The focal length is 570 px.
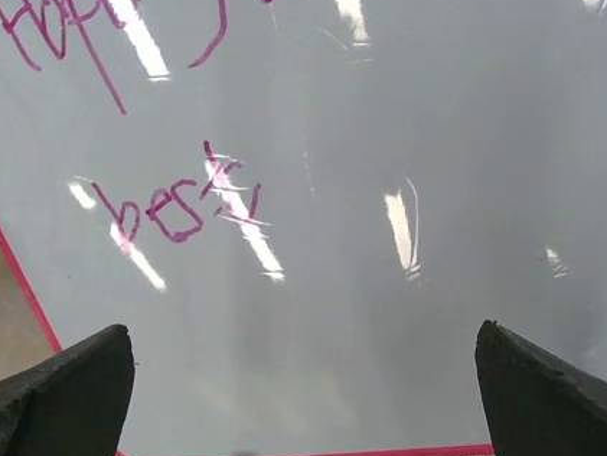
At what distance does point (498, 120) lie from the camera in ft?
0.623

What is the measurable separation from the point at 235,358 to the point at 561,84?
190mm

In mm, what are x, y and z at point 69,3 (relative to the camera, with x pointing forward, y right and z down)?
(223, -89, -86)

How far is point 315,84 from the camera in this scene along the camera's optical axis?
20.6 cm

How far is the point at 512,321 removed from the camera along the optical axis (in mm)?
219

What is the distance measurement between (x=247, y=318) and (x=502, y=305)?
0.380 ft

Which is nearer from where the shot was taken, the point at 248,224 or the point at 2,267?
the point at 248,224

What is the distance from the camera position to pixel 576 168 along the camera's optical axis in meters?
0.188

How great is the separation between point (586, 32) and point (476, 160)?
0.051 m

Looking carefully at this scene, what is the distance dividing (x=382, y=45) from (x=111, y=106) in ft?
0.378

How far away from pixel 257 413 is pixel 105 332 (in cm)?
17.8

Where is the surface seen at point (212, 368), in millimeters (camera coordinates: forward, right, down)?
(289, -47, 73)

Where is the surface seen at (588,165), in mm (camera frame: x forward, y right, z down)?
(186, 95, -21)

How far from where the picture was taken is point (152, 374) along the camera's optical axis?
305mm

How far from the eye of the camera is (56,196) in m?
0.271

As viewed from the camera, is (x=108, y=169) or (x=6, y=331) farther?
(x=6, y=331)

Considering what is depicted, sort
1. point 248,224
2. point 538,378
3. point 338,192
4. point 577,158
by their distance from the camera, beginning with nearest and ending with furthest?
point 538,378, point 577,158, point 338,192, point 248,224

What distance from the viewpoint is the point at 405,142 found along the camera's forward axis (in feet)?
0.668

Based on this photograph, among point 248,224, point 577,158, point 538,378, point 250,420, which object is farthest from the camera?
point 250,420

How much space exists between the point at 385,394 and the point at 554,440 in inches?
6.53

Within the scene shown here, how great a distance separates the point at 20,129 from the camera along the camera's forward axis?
26.0 cm

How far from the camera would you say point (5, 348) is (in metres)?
0.446
